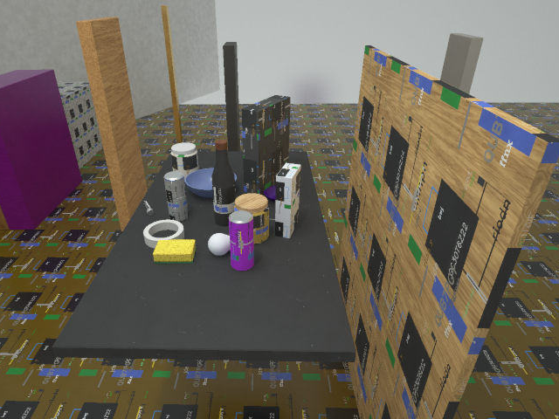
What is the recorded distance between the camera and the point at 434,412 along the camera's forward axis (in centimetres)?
79.9

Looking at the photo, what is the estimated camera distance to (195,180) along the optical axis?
122.4cm

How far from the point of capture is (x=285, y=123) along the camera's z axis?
3.954 ft

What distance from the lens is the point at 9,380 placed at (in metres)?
1.481

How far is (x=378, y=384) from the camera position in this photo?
46.71 inches

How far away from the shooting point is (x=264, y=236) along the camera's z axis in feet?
3.146

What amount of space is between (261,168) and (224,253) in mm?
338

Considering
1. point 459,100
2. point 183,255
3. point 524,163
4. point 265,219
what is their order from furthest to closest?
point 265,219
point 183,255
point 459,100
point 524,163

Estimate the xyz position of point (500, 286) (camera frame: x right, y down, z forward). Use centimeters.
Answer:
(33.1, 11.7, 60.2)

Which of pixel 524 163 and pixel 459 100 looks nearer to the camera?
pixel 524 163

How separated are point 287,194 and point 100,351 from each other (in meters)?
0.518

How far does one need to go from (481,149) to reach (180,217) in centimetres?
73.0

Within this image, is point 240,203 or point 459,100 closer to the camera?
point 459,100

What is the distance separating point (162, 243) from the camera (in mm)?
902

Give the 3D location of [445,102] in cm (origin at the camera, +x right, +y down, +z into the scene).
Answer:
(31.6, -20.6, 75.9)

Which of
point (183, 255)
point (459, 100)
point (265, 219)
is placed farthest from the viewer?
point (265, 219)

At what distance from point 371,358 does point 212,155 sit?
91.9 cm

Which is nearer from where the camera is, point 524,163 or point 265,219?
point 524,163

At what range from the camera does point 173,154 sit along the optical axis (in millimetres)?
1227

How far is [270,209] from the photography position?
1.121 metres

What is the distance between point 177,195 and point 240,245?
282 millimetres

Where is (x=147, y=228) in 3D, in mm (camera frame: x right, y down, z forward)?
(-345, 49, 970)

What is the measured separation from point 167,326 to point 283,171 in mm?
446
